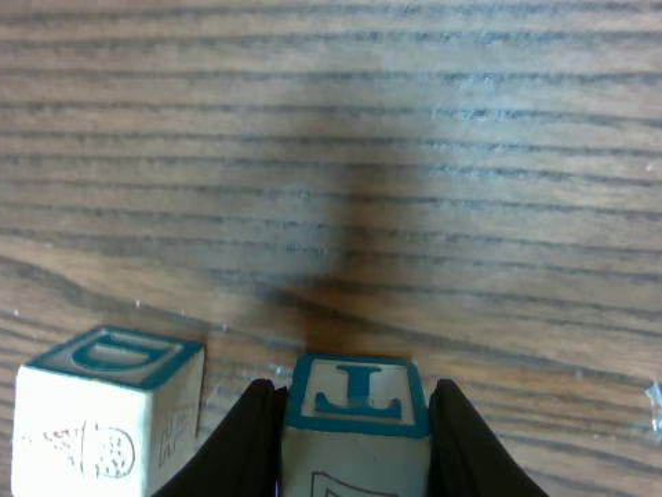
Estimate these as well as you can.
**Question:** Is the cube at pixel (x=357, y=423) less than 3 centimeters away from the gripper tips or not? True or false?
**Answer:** True

